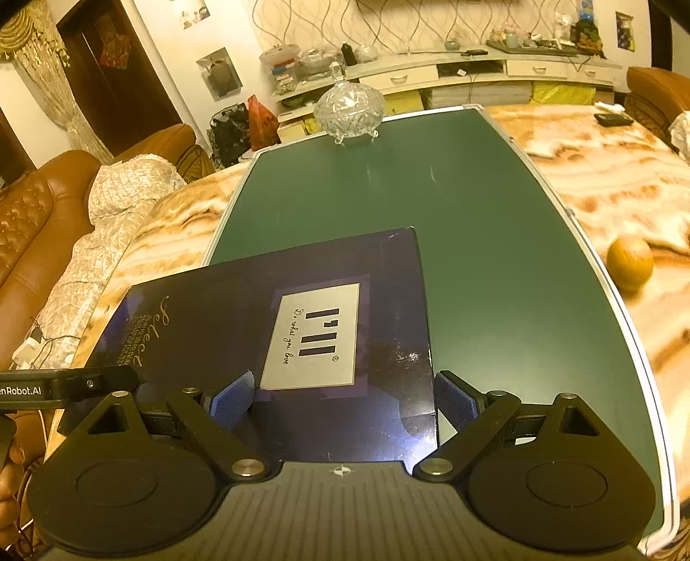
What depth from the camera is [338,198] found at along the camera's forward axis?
20.35 inches

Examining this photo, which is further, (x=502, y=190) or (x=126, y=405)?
(x=502, y=190)

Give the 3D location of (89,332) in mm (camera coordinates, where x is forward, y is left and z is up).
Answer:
(540, 549, -76)

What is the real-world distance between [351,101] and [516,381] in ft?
1.88

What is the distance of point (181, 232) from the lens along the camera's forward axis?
650 mm

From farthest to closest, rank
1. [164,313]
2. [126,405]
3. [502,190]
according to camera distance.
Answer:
[502,190], [164,313], [126,405]

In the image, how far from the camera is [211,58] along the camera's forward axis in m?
1.61

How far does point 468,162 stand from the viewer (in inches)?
19.12

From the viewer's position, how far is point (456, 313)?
1.065ft

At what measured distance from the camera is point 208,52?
1.58 m

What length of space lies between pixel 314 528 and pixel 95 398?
171 mm

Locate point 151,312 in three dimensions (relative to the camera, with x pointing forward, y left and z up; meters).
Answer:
(0.197, 0.134, -0.011)

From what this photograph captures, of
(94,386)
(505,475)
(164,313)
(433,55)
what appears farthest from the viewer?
(433,55)

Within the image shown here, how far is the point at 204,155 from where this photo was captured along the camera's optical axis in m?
1.56

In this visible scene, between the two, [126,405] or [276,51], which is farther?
[276,51]

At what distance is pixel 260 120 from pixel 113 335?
202.5 centimetres

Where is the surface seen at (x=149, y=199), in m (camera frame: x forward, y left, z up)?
(1.177, 0.840, 0.426)

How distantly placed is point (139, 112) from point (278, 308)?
2.79 meters

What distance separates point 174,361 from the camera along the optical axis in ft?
0.54

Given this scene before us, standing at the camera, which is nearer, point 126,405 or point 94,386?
point 126,405

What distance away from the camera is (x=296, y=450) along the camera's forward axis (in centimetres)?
11.8

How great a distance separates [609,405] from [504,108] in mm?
725

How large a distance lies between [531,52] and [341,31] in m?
1.22
